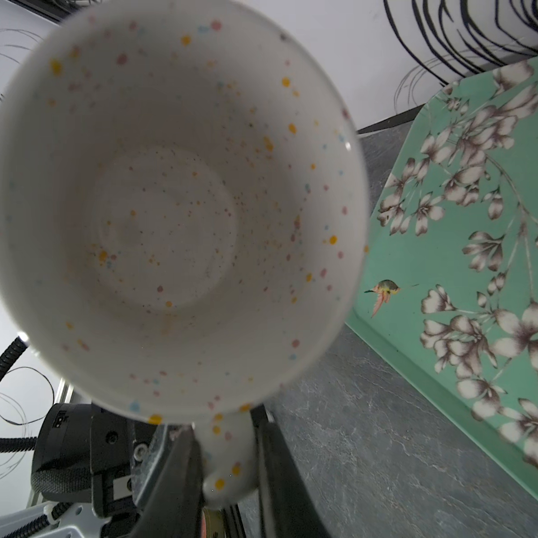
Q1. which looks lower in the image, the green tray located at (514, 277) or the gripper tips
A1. the gripper tips

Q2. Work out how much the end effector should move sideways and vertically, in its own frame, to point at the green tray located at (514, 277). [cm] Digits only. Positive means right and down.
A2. 24.4, 3.4

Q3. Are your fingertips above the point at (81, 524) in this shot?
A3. yes

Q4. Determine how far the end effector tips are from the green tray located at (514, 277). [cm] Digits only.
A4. 29.8

